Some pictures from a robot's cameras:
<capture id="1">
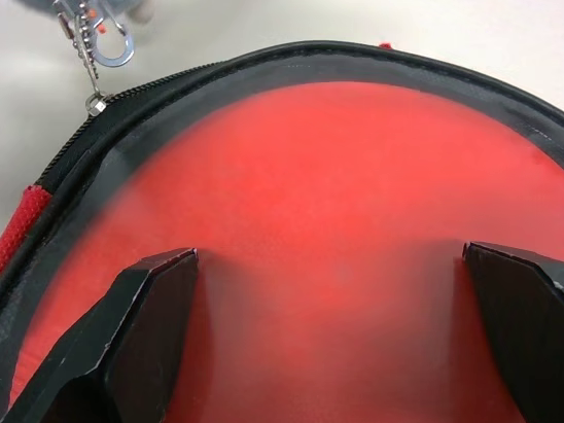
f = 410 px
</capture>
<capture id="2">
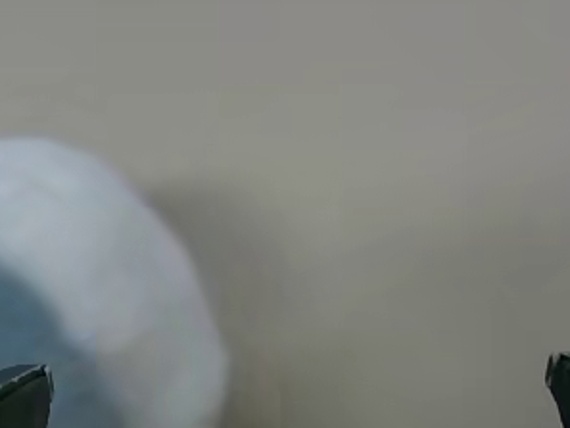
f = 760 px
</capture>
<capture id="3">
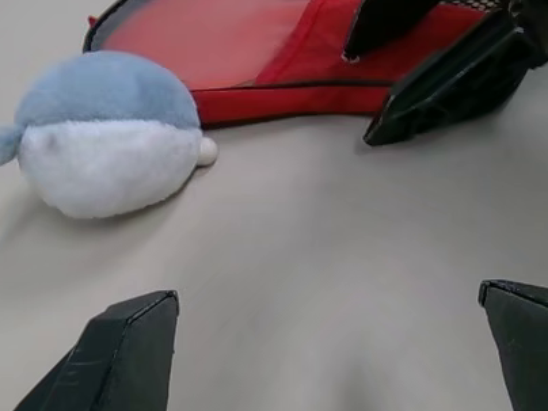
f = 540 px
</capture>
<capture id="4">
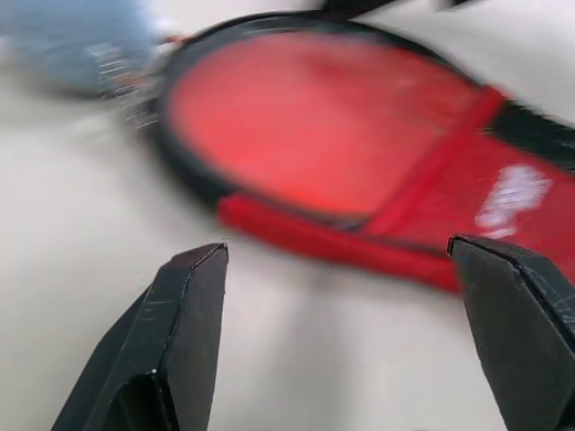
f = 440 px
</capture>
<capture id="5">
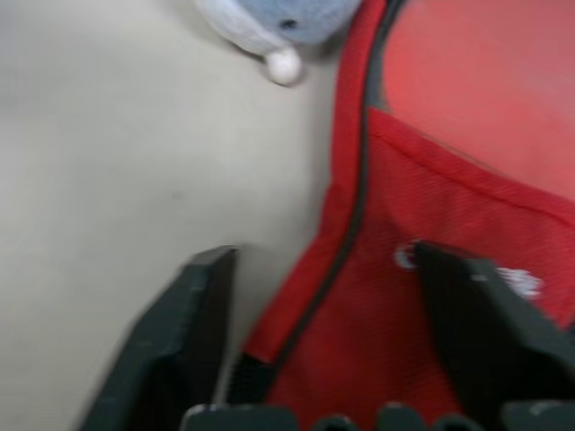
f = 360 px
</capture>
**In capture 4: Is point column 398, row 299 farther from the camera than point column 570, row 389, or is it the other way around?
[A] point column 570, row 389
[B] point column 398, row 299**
B

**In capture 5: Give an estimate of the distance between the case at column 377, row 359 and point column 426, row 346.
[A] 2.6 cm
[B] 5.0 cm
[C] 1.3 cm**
C

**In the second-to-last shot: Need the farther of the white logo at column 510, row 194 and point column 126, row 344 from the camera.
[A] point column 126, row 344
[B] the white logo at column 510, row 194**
B

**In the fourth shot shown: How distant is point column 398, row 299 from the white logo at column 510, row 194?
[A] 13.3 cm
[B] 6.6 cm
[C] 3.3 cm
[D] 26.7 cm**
B

